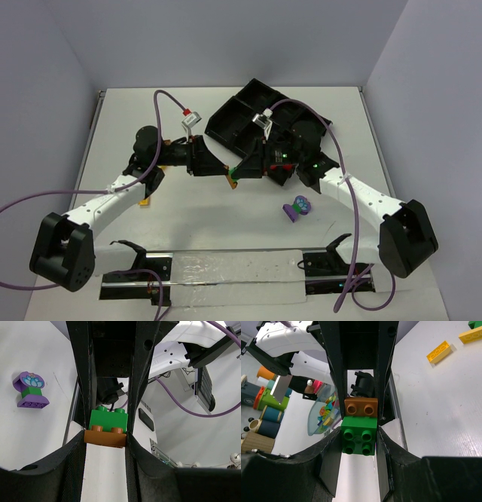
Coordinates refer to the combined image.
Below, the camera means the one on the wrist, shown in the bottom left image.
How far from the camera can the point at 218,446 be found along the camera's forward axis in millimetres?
1529

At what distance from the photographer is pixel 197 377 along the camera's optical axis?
67.3 cm

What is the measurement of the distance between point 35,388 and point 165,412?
3.144 feet

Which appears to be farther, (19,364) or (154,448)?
(154,448)

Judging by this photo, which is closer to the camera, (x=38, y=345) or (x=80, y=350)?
(x=80, y=350)

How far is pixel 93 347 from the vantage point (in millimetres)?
170

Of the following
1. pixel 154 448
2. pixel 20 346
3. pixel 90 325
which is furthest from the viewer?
pixel 154 448

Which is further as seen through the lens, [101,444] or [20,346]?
[20,346]

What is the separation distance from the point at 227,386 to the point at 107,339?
106.4 centimetres

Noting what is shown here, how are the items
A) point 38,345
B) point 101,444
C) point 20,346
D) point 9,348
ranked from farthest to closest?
1. point 38,345
2. point 20,346
3. point 9,348
4. point 101,444

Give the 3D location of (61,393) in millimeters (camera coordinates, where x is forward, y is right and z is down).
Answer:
(516, -174, -53)

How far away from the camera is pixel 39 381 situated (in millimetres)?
421

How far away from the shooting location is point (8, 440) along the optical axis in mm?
334

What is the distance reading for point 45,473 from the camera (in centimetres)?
6.2

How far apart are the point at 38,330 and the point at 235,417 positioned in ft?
4.291

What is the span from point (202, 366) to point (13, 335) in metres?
0.506

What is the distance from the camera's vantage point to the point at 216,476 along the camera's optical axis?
34 millimetres

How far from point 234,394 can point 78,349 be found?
117.0 centimetres

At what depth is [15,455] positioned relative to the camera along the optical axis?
0.335 metres

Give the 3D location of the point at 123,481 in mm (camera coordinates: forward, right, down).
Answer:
(605, 8, 240)

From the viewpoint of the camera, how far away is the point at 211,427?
1345 mm

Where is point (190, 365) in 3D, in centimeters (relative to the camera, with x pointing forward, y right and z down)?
(47.7, 18.5, -12.1)

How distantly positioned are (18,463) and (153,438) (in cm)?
74.2
